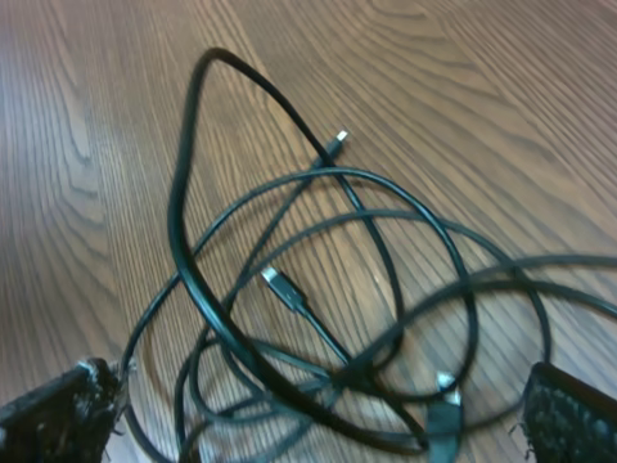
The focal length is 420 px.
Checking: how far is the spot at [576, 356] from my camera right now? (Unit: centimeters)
Approx. 19.1 centimeters

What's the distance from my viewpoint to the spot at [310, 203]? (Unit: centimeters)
Approx. 26.9 centimeters

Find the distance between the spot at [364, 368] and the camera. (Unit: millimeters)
Approx. 220 millimeters

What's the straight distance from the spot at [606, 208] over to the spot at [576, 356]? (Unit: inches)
Approx. 3.2 inches

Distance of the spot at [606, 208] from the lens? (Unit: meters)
Approx. 0.212 meters

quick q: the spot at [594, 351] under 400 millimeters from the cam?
Yep

